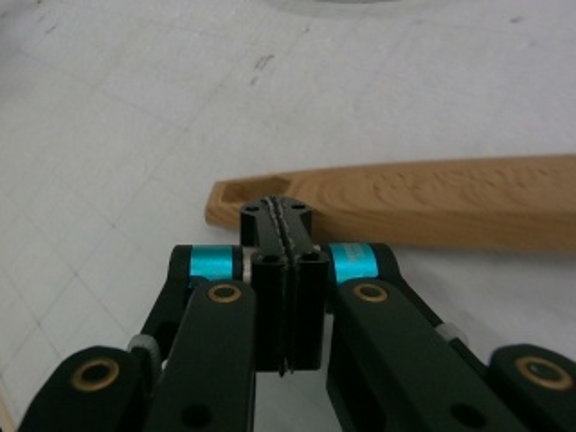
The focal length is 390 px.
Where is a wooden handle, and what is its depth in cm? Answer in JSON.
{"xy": [508, 202], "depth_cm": 8.4}
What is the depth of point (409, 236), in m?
0.10
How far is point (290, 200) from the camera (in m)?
0.10
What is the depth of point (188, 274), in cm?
8.0
